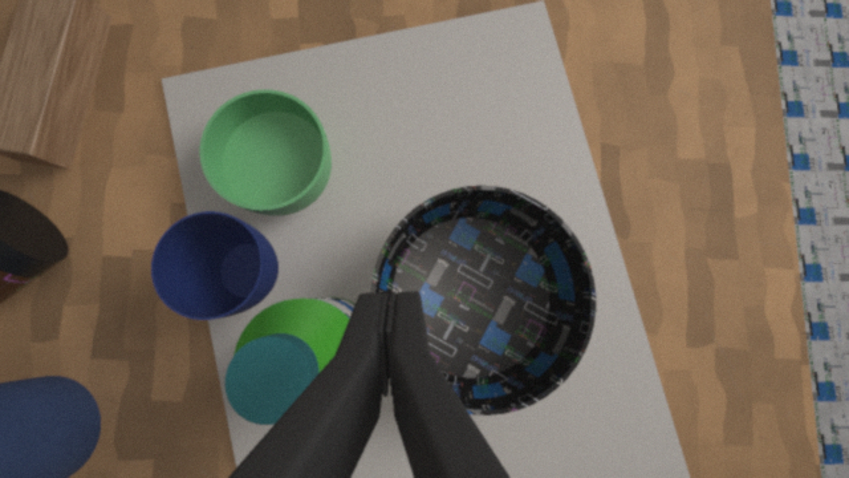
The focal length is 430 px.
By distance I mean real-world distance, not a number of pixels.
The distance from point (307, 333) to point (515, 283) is 6 inches.
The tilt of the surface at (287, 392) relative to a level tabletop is 0°.
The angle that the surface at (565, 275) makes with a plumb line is 11°.
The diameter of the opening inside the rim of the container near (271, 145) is 3 inches.
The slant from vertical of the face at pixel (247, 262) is 90°.
